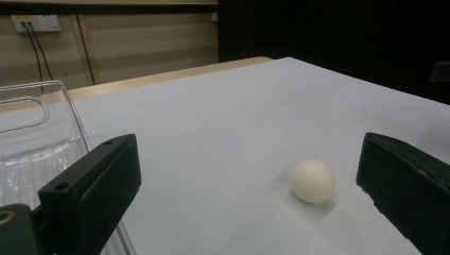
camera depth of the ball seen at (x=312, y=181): 20.1 centimeters
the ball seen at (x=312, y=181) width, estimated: 3.9 centimeters
